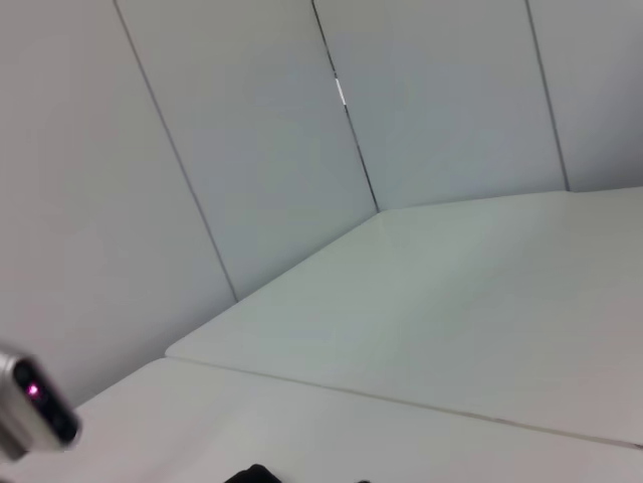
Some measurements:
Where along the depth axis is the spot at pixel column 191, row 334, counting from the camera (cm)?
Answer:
97.0 cm.
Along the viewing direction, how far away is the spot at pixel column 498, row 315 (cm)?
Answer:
68.0 cm.
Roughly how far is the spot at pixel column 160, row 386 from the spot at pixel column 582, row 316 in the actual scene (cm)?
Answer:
53.1 cm.
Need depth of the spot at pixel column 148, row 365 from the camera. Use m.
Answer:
0.909 m.
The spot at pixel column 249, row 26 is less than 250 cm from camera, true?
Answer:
Yes.
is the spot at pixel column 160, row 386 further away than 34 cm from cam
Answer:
Yes.
